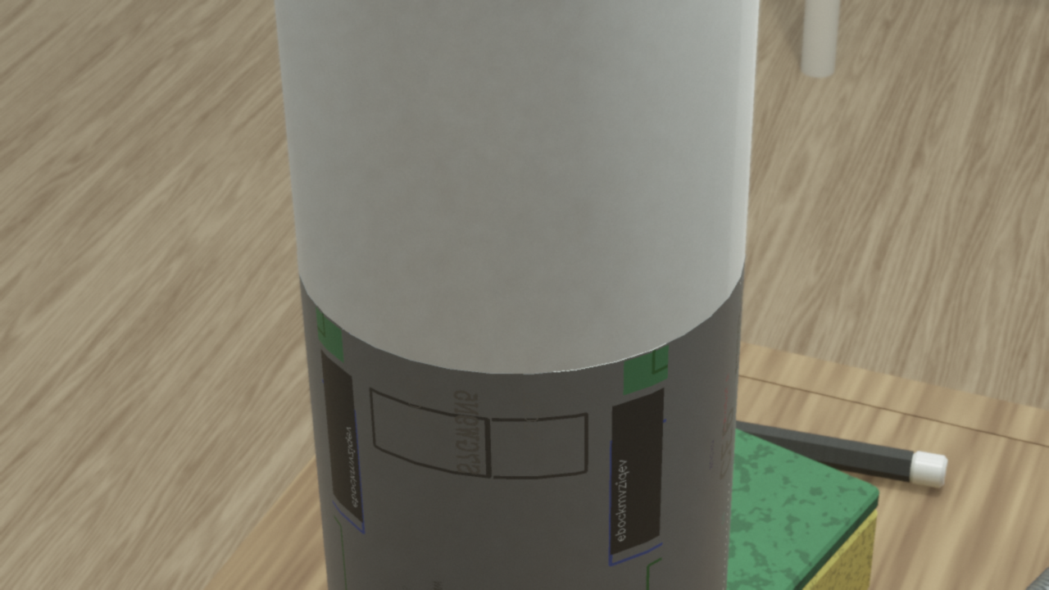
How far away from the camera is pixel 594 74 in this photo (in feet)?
1.061

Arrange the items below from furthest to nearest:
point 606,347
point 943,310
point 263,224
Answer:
point 263,224 → point 943,310 → point 606,347

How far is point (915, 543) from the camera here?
0.549 meters

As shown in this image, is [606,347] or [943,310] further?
[943,310]

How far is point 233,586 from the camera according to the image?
539mm

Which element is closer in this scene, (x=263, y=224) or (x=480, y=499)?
(x=480, y=499)

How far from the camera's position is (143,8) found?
1786 millimetres

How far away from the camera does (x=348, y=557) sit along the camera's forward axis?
402 millimetres

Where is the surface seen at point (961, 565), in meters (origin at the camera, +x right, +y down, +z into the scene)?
(0.120, 0.074, 0.542)

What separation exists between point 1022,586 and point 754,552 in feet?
0.289

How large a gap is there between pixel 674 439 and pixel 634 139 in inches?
2.72

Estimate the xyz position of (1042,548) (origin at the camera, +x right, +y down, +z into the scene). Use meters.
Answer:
(0.143, 0.070, 0.547)

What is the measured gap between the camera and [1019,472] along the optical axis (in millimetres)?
575

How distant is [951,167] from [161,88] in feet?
2.135

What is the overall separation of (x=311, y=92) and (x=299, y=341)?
1008 mm

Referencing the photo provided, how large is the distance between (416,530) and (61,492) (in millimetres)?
874

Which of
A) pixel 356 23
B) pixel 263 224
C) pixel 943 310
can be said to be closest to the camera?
pixel 356 23

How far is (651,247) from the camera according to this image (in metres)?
0.347

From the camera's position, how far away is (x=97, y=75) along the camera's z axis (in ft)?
5.501

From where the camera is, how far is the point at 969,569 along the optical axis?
0.540 m

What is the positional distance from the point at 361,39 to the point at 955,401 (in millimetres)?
327

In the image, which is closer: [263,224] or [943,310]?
[943,310]

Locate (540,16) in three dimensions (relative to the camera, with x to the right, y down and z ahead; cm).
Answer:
(0.3, -4.4, 31.6)
